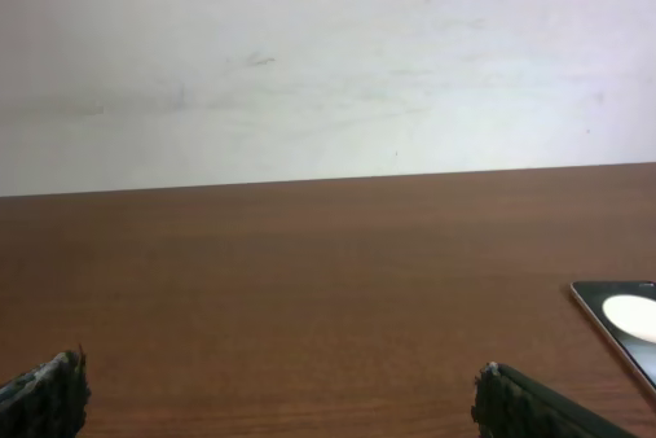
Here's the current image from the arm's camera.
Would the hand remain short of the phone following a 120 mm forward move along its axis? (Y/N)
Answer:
Y
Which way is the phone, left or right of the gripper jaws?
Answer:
The lateral correction needed for the phone is to the right.
